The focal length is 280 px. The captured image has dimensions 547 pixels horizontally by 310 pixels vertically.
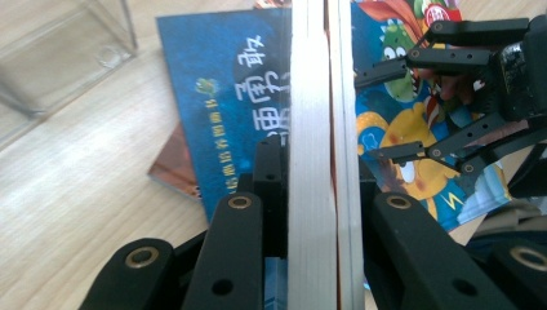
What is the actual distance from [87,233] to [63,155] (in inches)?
2.15

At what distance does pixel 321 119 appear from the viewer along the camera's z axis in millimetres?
77

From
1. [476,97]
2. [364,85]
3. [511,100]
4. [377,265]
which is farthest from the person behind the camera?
[476,97]

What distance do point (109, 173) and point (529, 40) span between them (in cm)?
28.5

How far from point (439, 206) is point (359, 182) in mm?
220

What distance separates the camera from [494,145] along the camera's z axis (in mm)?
186

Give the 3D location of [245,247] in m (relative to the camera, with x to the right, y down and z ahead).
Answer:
(-0.006, 0.019, 0.059)

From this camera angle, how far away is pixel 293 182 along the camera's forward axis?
0.237ft

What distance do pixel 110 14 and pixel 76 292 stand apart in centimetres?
19.6

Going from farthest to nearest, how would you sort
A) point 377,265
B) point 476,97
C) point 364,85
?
1. point 476,97
2. point 364,85
3. point 377,265

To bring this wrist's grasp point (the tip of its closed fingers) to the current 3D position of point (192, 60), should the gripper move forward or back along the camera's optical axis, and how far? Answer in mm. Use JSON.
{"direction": "forward", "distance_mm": 81}

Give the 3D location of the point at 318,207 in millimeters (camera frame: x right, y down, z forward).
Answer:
(11, 13, 71)

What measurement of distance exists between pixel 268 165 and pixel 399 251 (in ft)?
0.150

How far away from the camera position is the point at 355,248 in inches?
2.73

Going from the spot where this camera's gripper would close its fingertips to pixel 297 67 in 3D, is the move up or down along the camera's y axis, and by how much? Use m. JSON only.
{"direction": "up", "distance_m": 0.027}

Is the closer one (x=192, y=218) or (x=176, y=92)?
(x=176, y=92)

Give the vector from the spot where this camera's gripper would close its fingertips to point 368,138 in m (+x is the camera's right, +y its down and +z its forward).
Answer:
(0.069, -0.015, 0.120)

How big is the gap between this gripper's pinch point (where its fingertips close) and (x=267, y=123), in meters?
0.098

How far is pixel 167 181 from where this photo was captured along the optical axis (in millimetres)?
188

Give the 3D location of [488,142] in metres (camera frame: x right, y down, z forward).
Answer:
(0.159, -0.009, 0.205)

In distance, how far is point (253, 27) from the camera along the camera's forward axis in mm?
209

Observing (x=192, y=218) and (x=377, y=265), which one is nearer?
(x=377, y=265)

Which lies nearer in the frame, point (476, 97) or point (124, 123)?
point (124, 123)

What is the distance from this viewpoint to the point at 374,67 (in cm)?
20.6

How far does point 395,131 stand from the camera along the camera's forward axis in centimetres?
24.2

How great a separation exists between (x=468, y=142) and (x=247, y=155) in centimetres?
15.3

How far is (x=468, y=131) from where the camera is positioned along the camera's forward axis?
189 mm
